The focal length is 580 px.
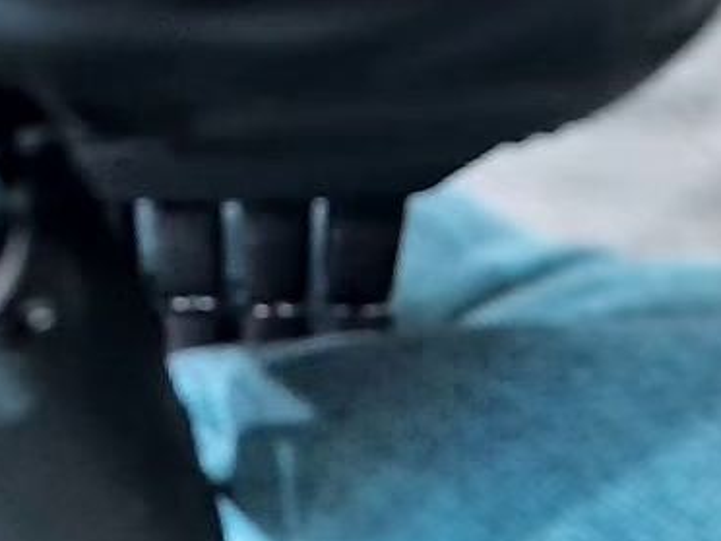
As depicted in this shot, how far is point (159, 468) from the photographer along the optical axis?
0.07 m

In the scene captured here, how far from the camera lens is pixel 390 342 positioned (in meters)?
0.10

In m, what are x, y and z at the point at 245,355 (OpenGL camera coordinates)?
(-0.022, -0.016, -0.108)

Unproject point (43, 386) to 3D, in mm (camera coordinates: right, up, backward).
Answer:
(-33, -12, -56)

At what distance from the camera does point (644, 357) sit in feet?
0.25

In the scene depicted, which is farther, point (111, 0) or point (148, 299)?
point (148, 299)

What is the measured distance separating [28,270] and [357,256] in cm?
6.0

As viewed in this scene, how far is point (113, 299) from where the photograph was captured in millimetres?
62

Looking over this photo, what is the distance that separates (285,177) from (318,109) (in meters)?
0.01

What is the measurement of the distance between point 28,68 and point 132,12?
0.01 metres

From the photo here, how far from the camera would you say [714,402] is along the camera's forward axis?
78mm

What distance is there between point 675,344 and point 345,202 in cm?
4.9

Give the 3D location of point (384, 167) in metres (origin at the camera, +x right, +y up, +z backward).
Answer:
(0.002, 0.011, -0.066)

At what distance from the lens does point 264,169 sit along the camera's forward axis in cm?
6.4

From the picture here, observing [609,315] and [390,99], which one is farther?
[609,315]

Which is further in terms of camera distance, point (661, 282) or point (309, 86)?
point (661, 282)

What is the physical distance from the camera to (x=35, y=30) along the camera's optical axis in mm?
45

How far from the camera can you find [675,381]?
75mm

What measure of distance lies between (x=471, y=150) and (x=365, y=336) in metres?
0.05

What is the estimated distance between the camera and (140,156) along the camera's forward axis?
59mm

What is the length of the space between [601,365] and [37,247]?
6.9 centimetres
